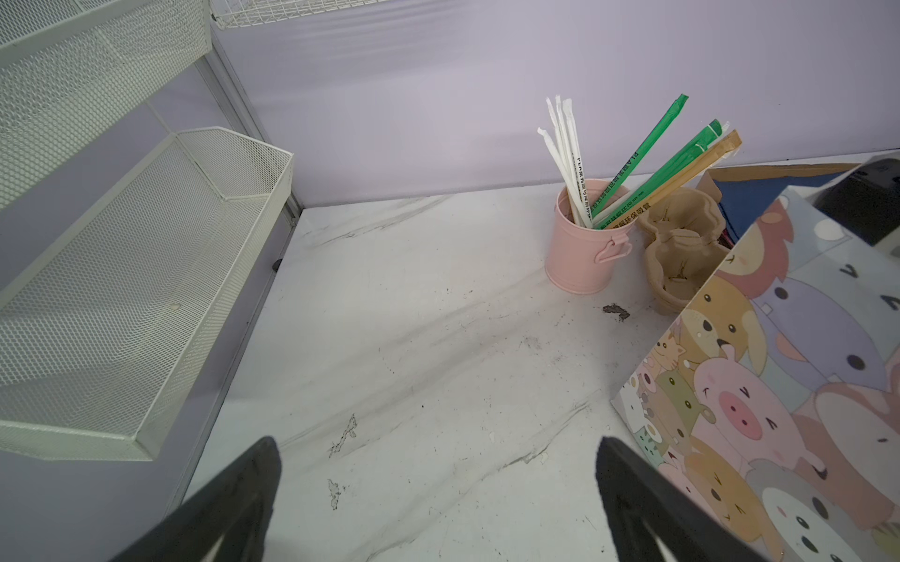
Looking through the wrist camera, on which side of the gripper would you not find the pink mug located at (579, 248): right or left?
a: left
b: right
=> a
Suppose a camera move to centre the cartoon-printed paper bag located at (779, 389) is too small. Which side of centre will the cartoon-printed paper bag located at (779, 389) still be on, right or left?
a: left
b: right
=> b
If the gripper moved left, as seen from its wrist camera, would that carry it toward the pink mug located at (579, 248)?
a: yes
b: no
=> b
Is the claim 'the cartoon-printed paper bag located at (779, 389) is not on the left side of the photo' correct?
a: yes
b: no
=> a
